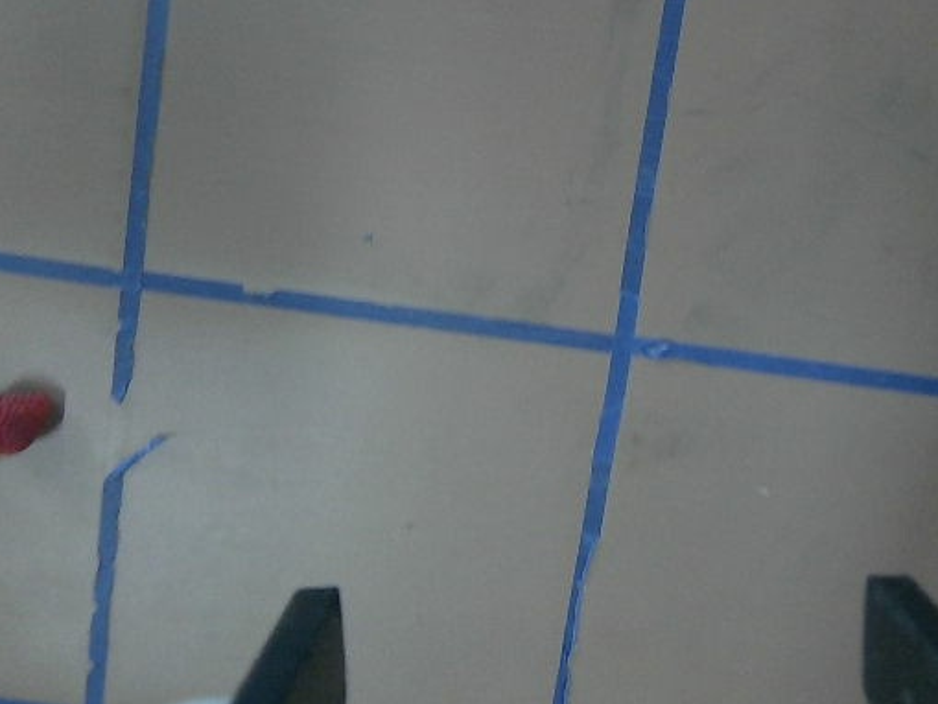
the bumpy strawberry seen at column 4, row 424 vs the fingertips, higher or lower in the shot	higher
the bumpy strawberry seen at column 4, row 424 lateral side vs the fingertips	left
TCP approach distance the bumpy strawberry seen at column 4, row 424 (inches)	9.3
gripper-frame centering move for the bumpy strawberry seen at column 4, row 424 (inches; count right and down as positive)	[-10.4, 1.1]
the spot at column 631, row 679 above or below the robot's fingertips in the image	below
